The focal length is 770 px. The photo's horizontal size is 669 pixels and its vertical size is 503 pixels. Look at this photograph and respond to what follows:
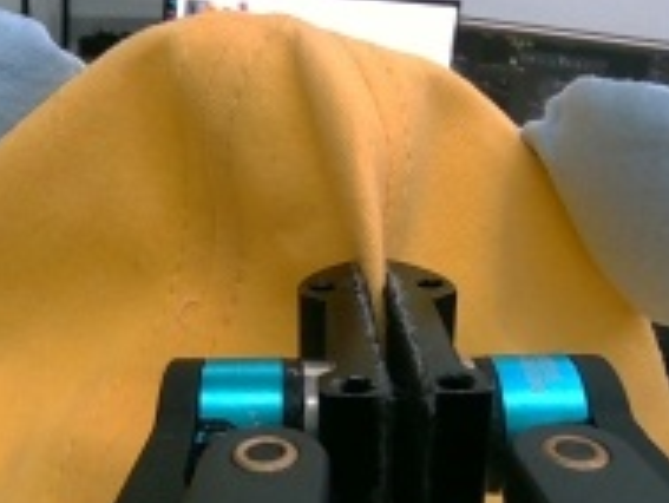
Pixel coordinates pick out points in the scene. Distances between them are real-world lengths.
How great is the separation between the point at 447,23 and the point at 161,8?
1.699m

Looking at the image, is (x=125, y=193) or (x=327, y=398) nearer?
(x=327, y=398)

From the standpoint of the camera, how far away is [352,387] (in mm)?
85

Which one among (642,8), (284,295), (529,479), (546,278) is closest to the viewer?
(529,479)

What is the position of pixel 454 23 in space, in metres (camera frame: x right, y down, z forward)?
(0.239, -0.457, 1.585)

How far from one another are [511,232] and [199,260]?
7.0cm

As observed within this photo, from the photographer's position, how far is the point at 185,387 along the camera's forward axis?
8.6 centimetres

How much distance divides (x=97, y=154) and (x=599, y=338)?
116 millimetres

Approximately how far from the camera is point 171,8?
1576mm

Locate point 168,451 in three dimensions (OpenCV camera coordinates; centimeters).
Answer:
(-1.7, 2.1, 7.7)

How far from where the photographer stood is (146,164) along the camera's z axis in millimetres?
157

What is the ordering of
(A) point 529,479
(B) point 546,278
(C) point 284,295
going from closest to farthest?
(A) point 529,479 → (C) point 284,295 → (B) point 546,278

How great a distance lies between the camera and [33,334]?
0.155 metres

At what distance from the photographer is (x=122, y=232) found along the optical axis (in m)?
0.158

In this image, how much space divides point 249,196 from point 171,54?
0.033 m

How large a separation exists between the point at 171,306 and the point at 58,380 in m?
0.027

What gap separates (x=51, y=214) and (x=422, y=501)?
0.338 ft

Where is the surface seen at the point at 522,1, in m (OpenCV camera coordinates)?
(0.601, -0.804, 2.563)

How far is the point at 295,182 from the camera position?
0.507ft

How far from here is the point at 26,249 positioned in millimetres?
152

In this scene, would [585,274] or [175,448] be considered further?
[585,274]

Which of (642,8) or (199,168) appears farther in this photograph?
(642,8)

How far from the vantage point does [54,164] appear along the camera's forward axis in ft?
0.493
